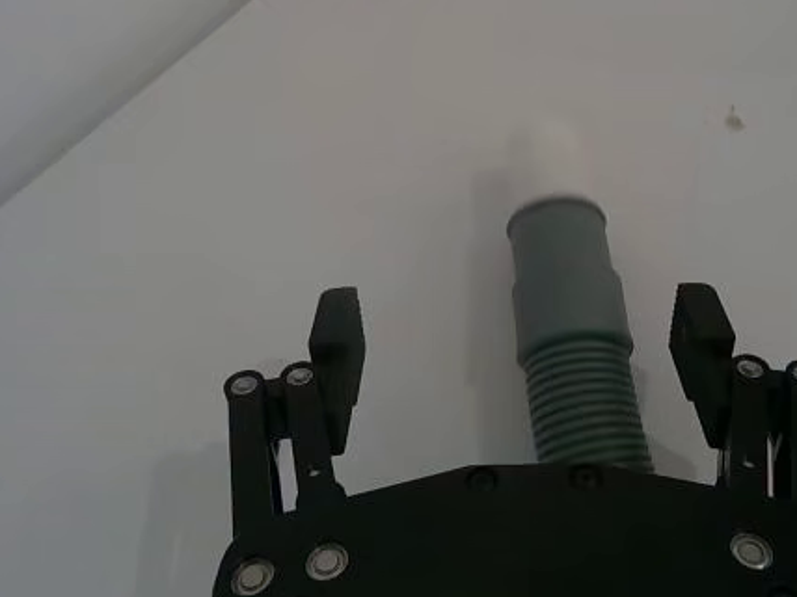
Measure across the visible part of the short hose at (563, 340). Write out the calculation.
Physical size ≈ 2.3 cm
Edge pixels: (517, 348), (628, 329)
Apparent size = √((628 - 517)² + (348 - 329)²) = 113 px
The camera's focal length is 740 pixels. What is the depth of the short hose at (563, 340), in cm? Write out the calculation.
Depth = focal length · physical size / apparent size = 740 · 2.3 / 113 = 15.1 cm
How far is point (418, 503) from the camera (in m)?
0.10
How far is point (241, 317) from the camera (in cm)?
16.5
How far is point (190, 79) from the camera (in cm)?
20.5
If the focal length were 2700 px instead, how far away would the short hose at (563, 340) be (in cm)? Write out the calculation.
Depth = focal length · physical size / apparent size = 2700 · 2.3 / 113 = 55.0 cm
